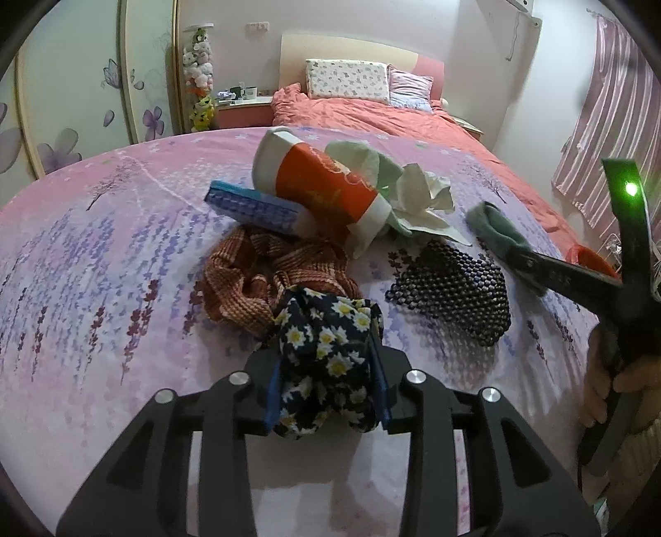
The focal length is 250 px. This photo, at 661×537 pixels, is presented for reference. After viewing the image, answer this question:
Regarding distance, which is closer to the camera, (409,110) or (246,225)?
(246,225)

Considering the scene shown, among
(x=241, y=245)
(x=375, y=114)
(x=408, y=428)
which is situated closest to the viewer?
(x=408, y=428)

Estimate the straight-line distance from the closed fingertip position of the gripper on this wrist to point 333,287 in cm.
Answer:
2.7

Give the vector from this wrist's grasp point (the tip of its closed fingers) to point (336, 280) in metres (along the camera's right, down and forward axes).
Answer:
(0.005, -0.029, 0.017)

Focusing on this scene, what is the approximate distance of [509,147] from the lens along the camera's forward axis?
211.0 centimetres

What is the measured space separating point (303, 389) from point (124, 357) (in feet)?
0.420

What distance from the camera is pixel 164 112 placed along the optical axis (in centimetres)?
132.8

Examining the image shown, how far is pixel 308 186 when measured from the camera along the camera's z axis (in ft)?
0.454

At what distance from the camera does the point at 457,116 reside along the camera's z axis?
2041 mm

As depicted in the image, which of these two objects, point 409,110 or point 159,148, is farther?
point 409,110

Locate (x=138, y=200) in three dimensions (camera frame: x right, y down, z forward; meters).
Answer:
(-0.222, -0.081, 0.226)

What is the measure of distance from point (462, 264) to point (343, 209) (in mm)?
106

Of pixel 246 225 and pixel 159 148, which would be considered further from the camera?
pixel 159 148

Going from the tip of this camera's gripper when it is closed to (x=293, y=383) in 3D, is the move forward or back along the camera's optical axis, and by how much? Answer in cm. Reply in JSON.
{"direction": "back", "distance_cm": 4.0}

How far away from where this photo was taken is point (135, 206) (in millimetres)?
218

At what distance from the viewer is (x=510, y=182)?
1034 mm

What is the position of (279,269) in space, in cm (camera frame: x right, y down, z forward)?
(-3.0, 0.0, 15.5)

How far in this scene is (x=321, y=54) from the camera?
4.744 ft

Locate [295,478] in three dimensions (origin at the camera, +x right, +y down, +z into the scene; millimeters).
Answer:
(-17, 105, 95)

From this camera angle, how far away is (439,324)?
0.166 m

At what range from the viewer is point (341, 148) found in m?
0.182

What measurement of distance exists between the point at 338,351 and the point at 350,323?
0.014 meters

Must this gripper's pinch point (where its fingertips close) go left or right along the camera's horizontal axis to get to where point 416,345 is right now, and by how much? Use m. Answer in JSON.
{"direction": "right", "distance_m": 0.057}

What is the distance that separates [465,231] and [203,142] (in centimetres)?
39.1

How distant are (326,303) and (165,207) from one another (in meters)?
0.220

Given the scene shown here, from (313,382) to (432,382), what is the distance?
46mm

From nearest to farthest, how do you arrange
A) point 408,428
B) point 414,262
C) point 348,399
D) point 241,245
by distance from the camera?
point 408,428 → point 348,399 → point 241,245 → point 414,262
